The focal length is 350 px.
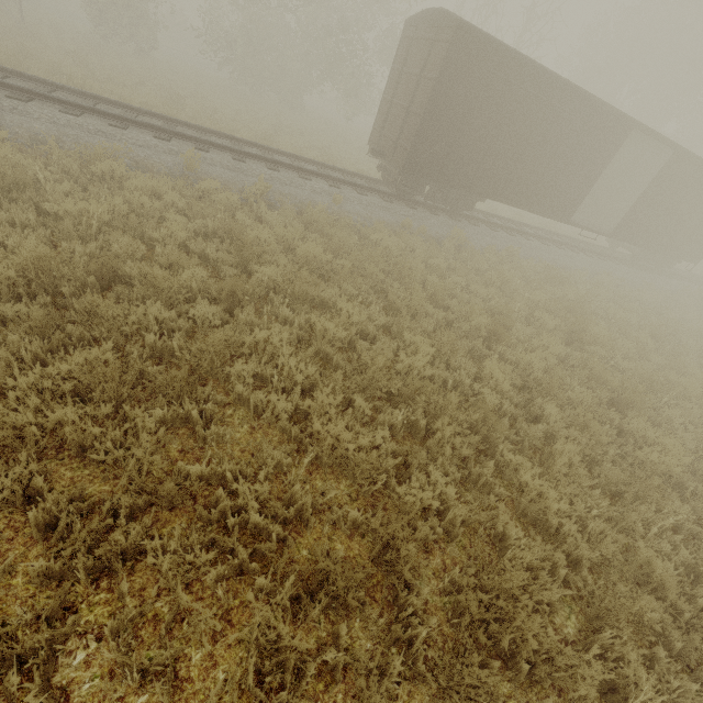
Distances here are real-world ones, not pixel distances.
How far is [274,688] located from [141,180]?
329 inches

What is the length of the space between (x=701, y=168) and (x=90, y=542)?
21.9 meters

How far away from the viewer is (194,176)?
8828 mm

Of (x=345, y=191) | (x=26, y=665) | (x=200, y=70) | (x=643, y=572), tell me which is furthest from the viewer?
(x=200, y=70)

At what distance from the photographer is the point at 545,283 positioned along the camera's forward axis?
1148cm

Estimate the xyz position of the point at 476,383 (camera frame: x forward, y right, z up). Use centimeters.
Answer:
(566, 201, -52)

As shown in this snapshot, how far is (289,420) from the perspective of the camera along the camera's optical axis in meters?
4.36

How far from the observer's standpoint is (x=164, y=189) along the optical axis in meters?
7.43

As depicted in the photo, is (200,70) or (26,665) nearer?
(26,665)

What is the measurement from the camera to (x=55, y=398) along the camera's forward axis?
11.8 ft

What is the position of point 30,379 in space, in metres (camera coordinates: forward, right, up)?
(3.22, -2.94, -0.26)

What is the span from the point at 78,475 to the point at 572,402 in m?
7.42

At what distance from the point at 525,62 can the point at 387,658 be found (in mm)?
13524

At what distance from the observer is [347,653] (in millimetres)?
2857

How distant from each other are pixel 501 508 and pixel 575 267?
47.2 ft

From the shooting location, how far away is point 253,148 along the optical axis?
1187cm

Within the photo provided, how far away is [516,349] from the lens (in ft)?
24.9

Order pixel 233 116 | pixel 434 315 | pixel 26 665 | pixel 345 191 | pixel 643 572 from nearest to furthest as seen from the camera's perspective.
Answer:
1. pixel 26 665
2. pixel 643 572
3. pixel 434 315
4. pixel 345 191
5. pixel 233 116

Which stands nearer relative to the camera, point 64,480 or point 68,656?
point 68,656

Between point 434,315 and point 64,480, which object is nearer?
point 64,480

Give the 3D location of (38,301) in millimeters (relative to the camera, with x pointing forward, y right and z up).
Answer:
(4359, -3876, 620)

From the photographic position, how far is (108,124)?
8.85m
